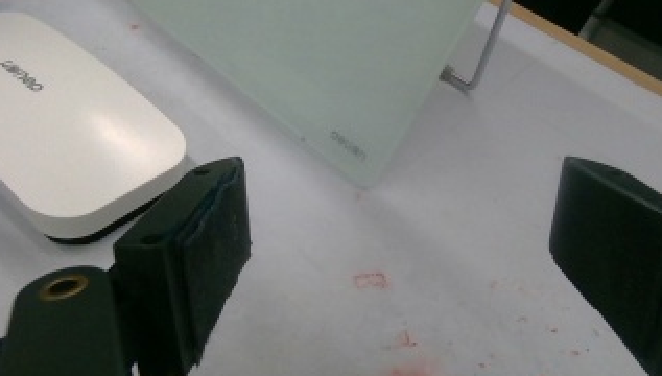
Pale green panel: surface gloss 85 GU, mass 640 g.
> Is the spot at pixel (600,17) more in the foreground than the thin metal leg located at (491,42)?
no
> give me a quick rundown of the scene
Two dark gripper fingers are open over a pale work surface with some marks on it. A light greenish panel on a bent metal support is at the top, and a white rounded object sits on the left. The surface between the fingers has nothing to grasp.
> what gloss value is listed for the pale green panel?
The panel's surface gloss is listed as 85 GU.
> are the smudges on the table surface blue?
No, they're reddish.
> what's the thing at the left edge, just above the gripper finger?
It's a white, rounded block with a dark underside and printed lettering, probably a whiteboard eraser.
